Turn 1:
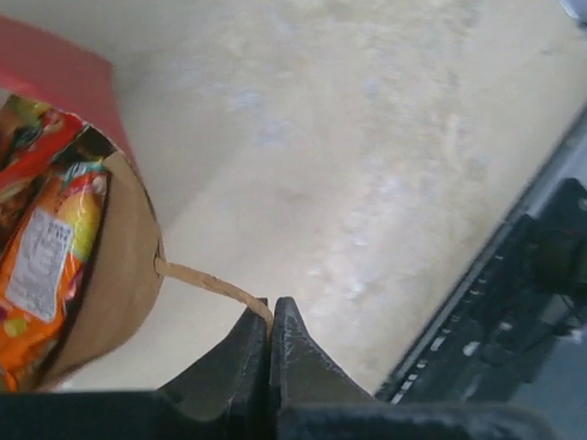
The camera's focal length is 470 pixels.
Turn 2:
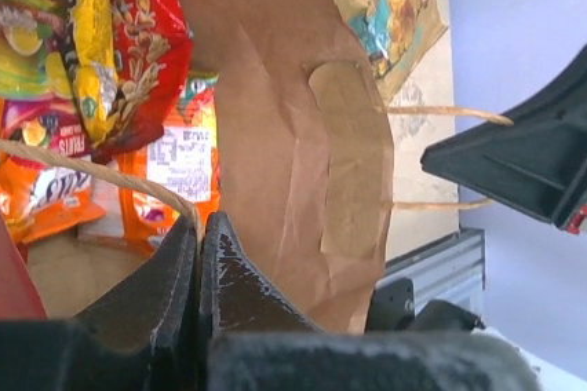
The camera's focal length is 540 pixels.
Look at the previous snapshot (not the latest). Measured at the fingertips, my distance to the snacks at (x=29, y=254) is 7 in.
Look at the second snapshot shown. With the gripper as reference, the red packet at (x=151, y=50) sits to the left.
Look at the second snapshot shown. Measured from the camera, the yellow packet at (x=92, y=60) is 14 in away.
